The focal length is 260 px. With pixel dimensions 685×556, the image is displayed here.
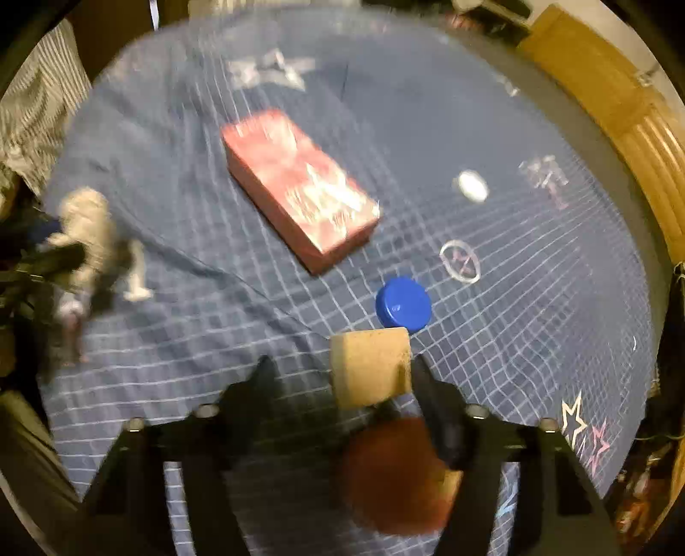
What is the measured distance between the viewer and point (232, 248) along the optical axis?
19.4cm

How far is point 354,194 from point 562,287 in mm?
278

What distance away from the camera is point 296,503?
5.69 inches

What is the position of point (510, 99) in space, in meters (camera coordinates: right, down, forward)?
(0.403, -0.461, 0.406)

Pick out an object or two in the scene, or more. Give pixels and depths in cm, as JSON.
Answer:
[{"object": "cap", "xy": [403, 305], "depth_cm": 19.1}, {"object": "block", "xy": [370, 368], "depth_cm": 15.5}]

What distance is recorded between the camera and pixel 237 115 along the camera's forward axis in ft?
0.79

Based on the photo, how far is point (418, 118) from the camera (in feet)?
0.96

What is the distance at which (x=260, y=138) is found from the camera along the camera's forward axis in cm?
19.0

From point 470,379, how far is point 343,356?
11.8 centimetres

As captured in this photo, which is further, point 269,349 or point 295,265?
point 295,265

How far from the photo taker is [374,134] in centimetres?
26.6

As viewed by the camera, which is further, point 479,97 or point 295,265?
point 479,97

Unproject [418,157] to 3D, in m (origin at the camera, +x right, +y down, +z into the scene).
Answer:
(0.087, -0.153, 0.265)

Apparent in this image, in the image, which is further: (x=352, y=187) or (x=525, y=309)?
(x=525, y=309)

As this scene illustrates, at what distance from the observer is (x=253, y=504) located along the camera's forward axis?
139 millimetres

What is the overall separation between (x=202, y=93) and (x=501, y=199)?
0.42m

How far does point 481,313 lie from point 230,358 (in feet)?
0.70

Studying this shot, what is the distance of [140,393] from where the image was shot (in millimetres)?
148
